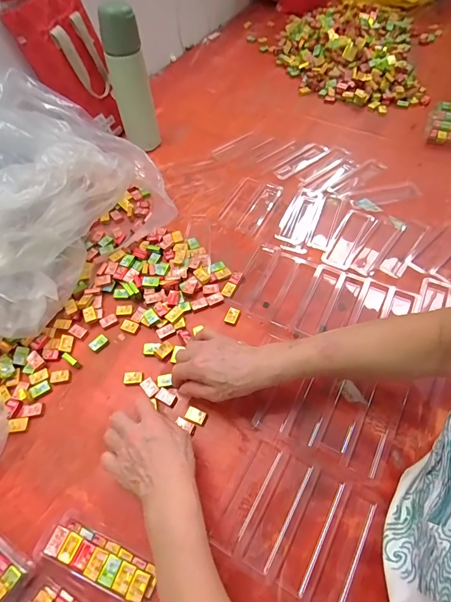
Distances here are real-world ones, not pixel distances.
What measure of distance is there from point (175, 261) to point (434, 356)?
39.8 centimetres

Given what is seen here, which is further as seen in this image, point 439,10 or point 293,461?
point 439,10

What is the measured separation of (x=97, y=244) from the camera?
2.023 feet

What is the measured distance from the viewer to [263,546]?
1.176 ft

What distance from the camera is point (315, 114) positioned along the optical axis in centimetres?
80.6

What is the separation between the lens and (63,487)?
0.403m

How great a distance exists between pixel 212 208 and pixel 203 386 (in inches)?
14.59

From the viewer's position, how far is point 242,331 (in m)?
0.506

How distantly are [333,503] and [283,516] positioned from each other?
6.0 cm

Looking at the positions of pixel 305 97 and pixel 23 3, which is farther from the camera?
pixel 305 97

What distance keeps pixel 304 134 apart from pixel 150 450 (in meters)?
0.722

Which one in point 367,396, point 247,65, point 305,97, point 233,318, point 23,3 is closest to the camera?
point 367,396

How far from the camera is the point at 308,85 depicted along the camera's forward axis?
851 mm

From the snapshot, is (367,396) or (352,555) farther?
(367,396)

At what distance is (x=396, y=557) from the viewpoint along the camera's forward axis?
304mm

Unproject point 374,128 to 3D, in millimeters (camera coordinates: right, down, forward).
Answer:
(326, -377, 757)

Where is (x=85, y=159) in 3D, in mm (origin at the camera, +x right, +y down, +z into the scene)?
(-205, -207, 512)

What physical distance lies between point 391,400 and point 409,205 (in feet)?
1.199

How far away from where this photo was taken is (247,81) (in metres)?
0.909

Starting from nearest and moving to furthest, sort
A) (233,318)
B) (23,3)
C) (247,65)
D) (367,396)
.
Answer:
(367,396) < (233,318) < (23,3) < (247,65)

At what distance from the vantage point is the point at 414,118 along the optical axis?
765mm

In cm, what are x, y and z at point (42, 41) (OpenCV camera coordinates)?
(-32.0, -45.2, 62.1)

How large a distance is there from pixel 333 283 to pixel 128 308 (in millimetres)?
331
